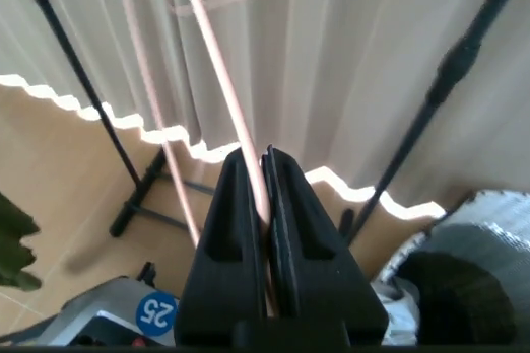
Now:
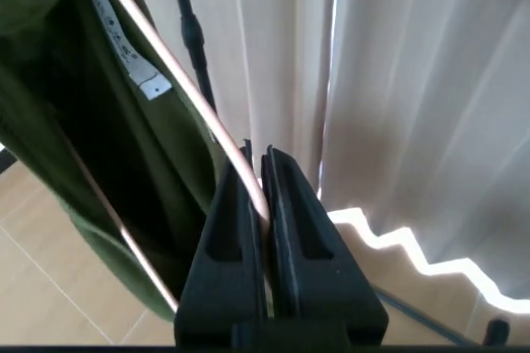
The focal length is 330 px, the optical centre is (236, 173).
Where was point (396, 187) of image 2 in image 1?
[253, 109]
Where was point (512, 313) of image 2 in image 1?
[357, 203]
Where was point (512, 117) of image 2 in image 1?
[309, 30]
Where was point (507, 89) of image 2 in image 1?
[298, 6]
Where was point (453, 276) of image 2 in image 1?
[313, 181]
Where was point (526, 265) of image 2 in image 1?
[358, 160]
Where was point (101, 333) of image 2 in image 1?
[5, 296]
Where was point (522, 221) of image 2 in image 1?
[343, 121]
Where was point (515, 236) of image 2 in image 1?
[343, 136]
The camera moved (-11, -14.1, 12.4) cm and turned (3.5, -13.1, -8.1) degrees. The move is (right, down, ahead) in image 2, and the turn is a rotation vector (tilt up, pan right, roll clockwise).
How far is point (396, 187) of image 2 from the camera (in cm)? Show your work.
In image 1: (253, 109)
Lens distortion: small
With the camera's turn undone = (253, 109) rotated by (-3.5, 13.1, 8.1) degrees = (338, 136)
Shift in x = 338 - 396 = -58 px
Pixels from centre = 338 - 236 = 102 px
Depth = (focal length * move right - pixels from centre * move ahead) / shift = (330 * (-11) - 102 * 12.4) / (-58) = (-3630 - 1264.8) / (-58) = -4894.8 / (-58) = 84.4 cm
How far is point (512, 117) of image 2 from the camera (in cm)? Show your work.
In image 1: (309, 30)
Lens distortion: small
With the camera's turn undone = (309, 30) rotated by (-3.5, 13.1, 8.1) degrees = (411, 60)
Shift in x = 411 - 512 = -101 px
Pixels from centre = 411 - 236 = 175 px
Depth = (focal length * move right - pixels from centre * move ahead) / shift = (330 * (-11) - 175 * 12.4) / (-101) = (-3630 - 2170) / (-101) = -5800 / (-101) = 57.4 cm
